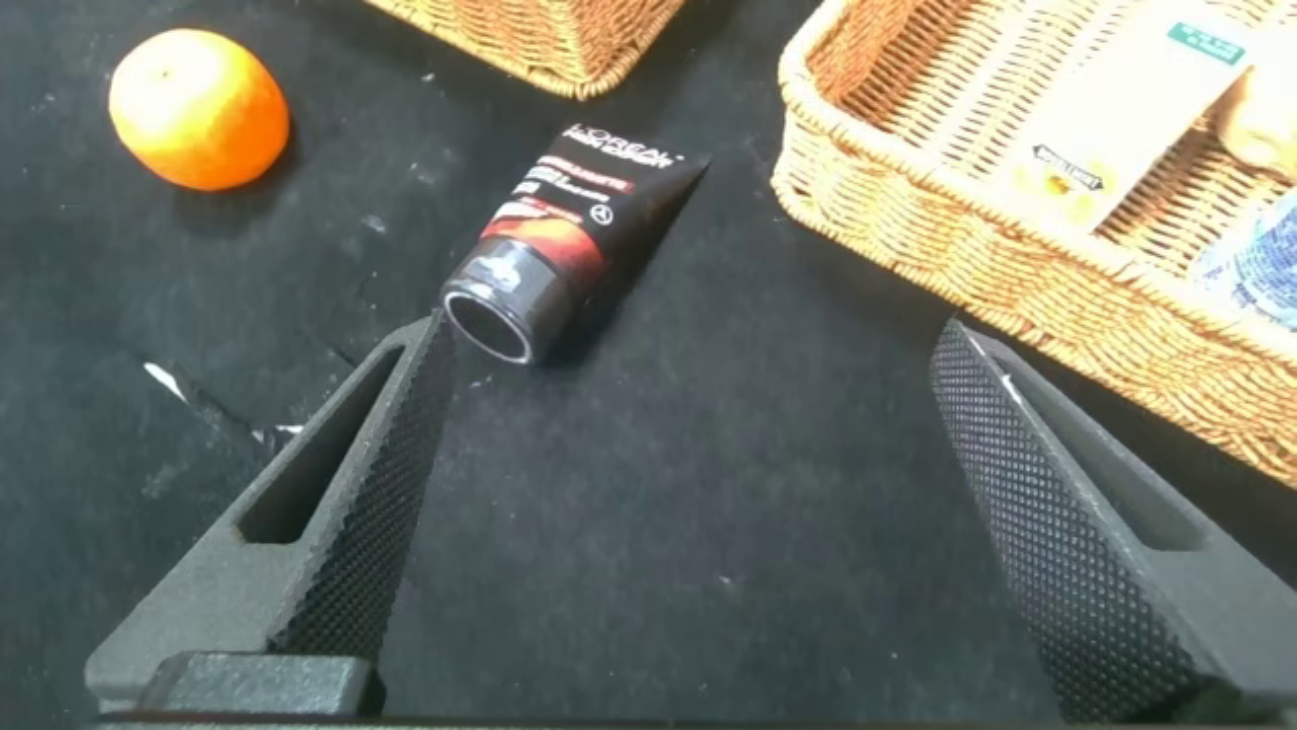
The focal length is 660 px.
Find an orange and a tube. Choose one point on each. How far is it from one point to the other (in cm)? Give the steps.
Orange: at (195, 98), depth: about 30.4 cm
Tube: at (600, 189), depth: about 28.2 cm
Difference across the image: about 19.7 cm
Depth difference = 30.4 - 28.2 = 2.2 cm
Straight-line distance = sqrt(difference across the image^2 + depth difference^2) = sqrt(19.7^2 + 2.2^2) = 19.8 cm
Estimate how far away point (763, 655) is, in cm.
23.5
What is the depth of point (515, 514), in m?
0.265
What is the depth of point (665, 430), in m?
0.268
